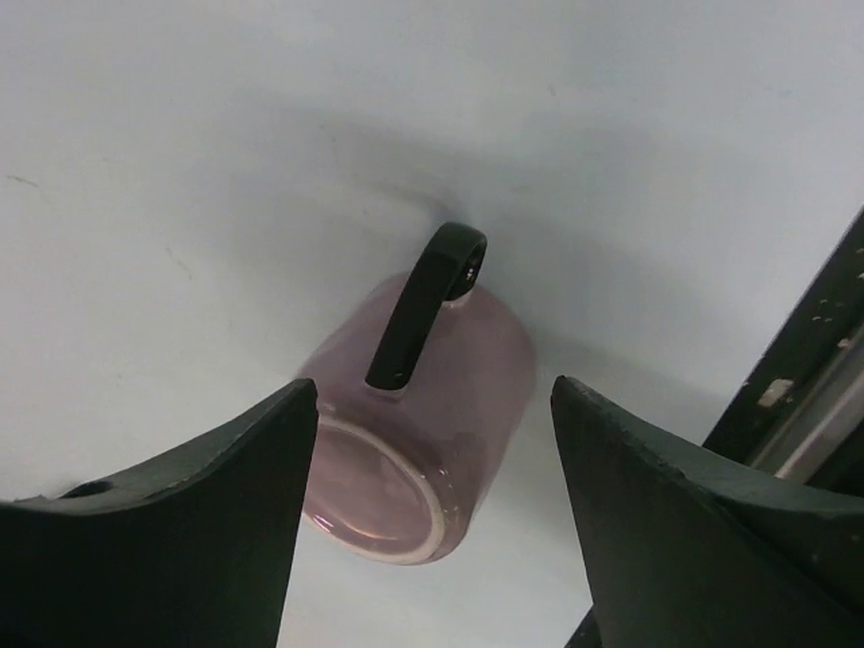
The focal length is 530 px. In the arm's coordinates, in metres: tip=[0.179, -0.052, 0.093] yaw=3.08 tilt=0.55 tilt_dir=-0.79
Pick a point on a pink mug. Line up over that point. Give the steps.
Pink mug: at (424, 378)
Going straight down, the gripper lands at: (516, 279)
Error right in the image ≈ -0.012 m
Error up in the image ≈ -0.013 m
Image right, in the arm's axes = (cos(yaw), sin(yaw)) = (cos(3.08), sin(3.08)) = (-0.998, 0.062)
Image up, in the arm's axes = (-sin(yaw), cos(yaw)) = (-0.062, -0.998)
Move = error right × image right + error up × image up = -0.012 × (-0.998, 0.062) + (-0.013) × (-0.062, -0.998) = (0.013, 0.012) m
New position = tip + move = (0.179, -0.052) + (0.013, 0.012) = (0.192, -0.040) m
Distance to move = √(0.013² + 0.012²) = 0.018 m
Lined up already (within 0.02 m)? 0.018 < 0.02, so yes
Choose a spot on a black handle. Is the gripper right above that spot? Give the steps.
Black handle: at (446, 273)
Going straight down, the gripper lands at: (516, 279)
Error right in the image ≈ -0.013 m
Error up in the image ≈ 0.017 m
Image right, in the arm's axes = (cos(yaw), sin(yaw)) = (cos(3.08), sin(3.08)) = (-0.998, 0.062)
Image up, in the arm's axes = (-sin(yaw), cos(yaw)) = (-0.062, -0.998)
Move = error right × image right + error up × image up = -0.013 × (-0.998, 0.062) + 0.017 × (-0.062, -0.998) = (0.012, -0.018) m
New position = tip + move = (0.179, -0.052) + (0.012, -0.018) = (0.191, -0.070) m
Distance to move = √(0.012² + (-0.018)²) = 0.022 m
Lined up (within 0.02 m)? 0.022 ≥ 0.02, so no
